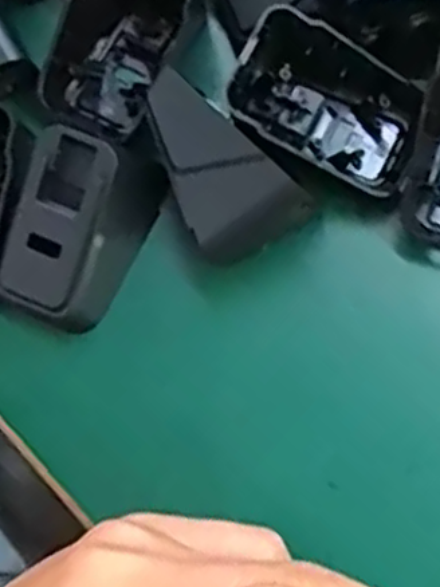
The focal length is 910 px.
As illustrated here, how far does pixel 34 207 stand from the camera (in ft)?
1.017

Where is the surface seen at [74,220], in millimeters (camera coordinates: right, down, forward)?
(-48, -25, 306)

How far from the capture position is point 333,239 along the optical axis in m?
0.323

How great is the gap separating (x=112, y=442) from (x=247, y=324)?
2.45 inches

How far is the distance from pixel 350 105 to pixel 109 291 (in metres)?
0.109

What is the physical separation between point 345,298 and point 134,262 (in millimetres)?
76

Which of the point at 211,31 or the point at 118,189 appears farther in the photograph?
the point at 211,31

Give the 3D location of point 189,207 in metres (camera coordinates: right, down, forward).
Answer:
(-0.010, -0.029, 0.301)

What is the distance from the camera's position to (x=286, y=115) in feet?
1.060

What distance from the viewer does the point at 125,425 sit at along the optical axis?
1.070ft

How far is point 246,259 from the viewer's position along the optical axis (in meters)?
0.324

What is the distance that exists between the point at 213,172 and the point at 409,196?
69mm

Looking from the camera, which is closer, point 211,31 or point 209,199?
point 209,199

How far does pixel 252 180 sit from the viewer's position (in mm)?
290

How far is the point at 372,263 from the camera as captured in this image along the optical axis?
32.2cm

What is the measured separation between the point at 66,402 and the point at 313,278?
97mm

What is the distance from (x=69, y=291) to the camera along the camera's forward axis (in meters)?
0.314

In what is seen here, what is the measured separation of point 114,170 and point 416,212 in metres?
0.104

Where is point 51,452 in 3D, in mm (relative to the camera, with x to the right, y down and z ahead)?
(-58, 55, 330)

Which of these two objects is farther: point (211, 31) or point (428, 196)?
point (211, 31)

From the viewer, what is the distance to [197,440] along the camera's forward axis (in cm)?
32.7
